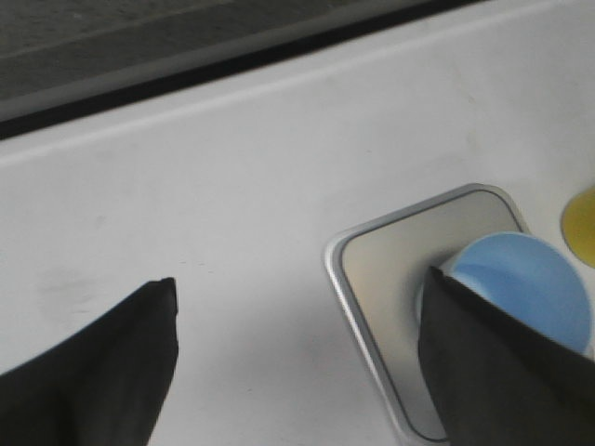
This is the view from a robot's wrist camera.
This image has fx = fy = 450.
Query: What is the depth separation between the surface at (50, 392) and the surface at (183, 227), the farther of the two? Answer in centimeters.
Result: Roughly 28.4 cm.
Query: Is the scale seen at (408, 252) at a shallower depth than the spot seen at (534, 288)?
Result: Nope.
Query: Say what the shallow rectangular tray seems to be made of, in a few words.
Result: Shiny, silver-coloured metal.
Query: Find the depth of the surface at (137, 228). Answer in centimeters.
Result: Roughly 34.4 cm.
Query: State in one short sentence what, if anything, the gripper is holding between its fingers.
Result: The gripper's dark fingers are open with nothing held between them.
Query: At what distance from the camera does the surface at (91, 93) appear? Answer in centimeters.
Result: Roughly 34.4 cm.
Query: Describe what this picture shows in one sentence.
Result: Two dark gripper fingers reach over a white surface, with a light blue rounded object in a silver tray on the right and part of a yellow object at the edge.
